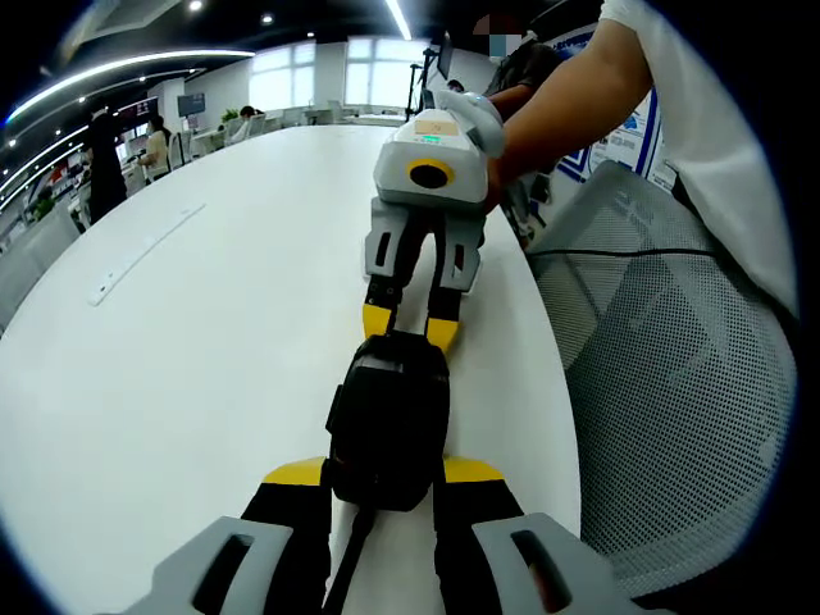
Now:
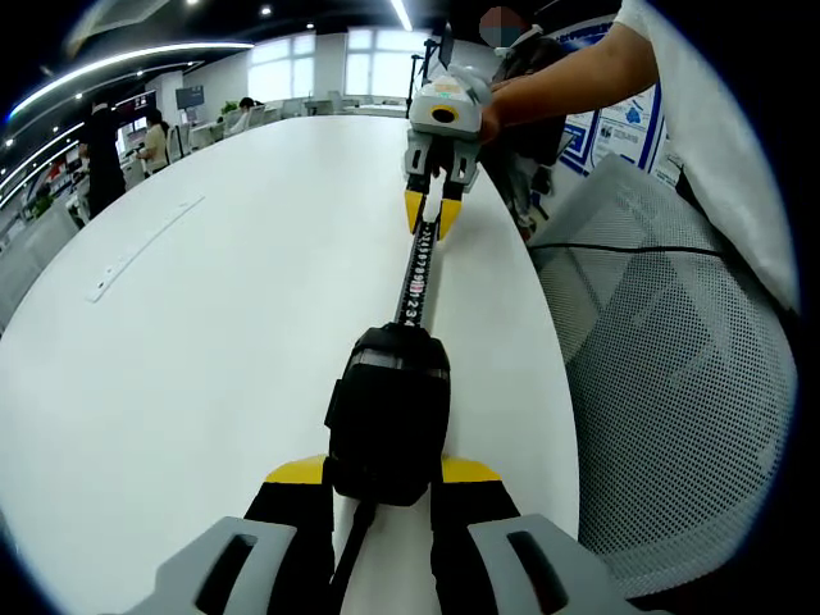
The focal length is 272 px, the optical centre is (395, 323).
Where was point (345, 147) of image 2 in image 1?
[345, 157]
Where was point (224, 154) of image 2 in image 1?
[225, 163]
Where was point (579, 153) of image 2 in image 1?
[577, 160]
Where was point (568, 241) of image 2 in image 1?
[566, 248]
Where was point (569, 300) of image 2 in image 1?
[567, 305]
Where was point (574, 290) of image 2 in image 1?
[572, 295]
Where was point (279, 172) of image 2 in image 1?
[280, 181]
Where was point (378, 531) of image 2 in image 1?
[379, 531]
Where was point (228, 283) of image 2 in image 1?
[230, 289]
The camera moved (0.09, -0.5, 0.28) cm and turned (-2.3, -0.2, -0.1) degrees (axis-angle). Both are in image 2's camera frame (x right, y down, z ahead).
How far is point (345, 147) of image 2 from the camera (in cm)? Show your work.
Same point in image 1: (345, 157)
Lens distortion: too large to triangulate
Depth by eye ~ 63.0 cm
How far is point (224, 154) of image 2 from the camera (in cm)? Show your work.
Same point in image 1: (225, 163)
Lens distortion: too large to triangulate
Depth by eye ~ 65.6 cm
